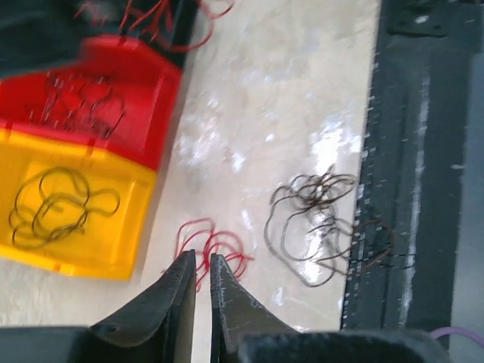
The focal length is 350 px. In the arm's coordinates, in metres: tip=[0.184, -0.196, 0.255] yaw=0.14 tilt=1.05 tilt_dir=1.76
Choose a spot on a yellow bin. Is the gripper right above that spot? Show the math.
Yellow bin: at (55, 206)
Where the gripper would land: (230, 267)
Offset right in the picture ≈ -0.205 m
Offset up in the picture ≈ 0.070 m
Picture right, in the arm's axes = (cos(yaw), sin(yaw)) = (cos(0.14), sin(0.14)) = (0.990, 0.140)
Picture up, in the arm's axes = (-sin(yaw), cos(yaw)) = (-0.140, 0.990)
Move = offset right * picture right + offset up * picture up = -0.205 * (0.990, 0.140) + 0.070 * (-0.140, 0.990) = (-0.213, 0.041) m
Goal = tip + move = (0.184, -0.196) + (-0.213, 0.041) = (-0.029, -0.155) m
Length of the move = sqrt((-0.213)^2 + 0.041^2) = 0.217 m
Lined up (within 0.02 m)? 0.217 >= 0.02, so no
